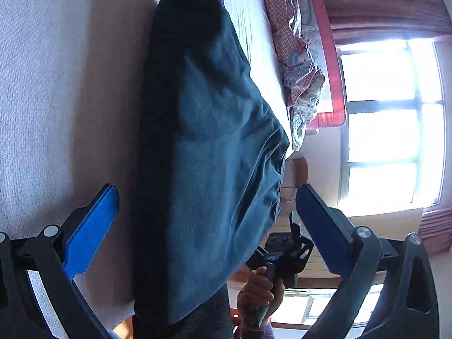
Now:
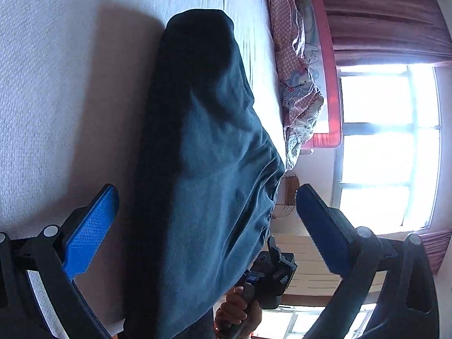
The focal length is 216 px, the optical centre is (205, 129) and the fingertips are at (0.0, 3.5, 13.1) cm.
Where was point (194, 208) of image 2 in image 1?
[199, 174]
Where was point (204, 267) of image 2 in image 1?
[213, 240]
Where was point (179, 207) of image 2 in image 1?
[181, 169]
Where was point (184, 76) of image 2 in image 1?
[179, 44]
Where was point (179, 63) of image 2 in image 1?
[172, 34]
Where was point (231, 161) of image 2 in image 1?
[232, 127]
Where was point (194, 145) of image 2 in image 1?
[193, 107]
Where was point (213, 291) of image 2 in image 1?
[225, 266]
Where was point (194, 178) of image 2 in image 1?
[196, 140]
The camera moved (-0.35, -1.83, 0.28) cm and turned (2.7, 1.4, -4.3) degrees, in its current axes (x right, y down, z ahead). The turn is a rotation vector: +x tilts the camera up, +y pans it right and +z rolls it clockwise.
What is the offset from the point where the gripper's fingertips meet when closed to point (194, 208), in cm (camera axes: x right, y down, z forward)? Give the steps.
Match in image 1: (199, 174)
Lens distortion: too large to triangulate
Depth by eye ≈ 14.1 cm
Right of the camera ≈ -0.7 cm
Down from the camera ≈ 5.4 cm
Offset = (right, down, depth) - fingertips = (-0.7, 5.4, 14.1) - (0.0, 3.5, 13.1) = (-0.7, 1.9, 1.0) cm
If I closed now, would that point be between the fingertips? no
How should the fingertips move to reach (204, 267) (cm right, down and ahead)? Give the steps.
Match in image 1: (213, 240)
Lens distortion: too large to triangulate
Depth by eye ≈ 14.8 cm
Right of the camera ≈ -0.1 cm
Down from the camera ≈ 11.2 cm
Offset = (right, down, depth) - fingertips = (-0.1, 11.2, 14.8) - (0.0, 3.5, 13.1) = (-0.1, 7.7, 1.7) cm
If I closed now, would that point be between the fingertips? no
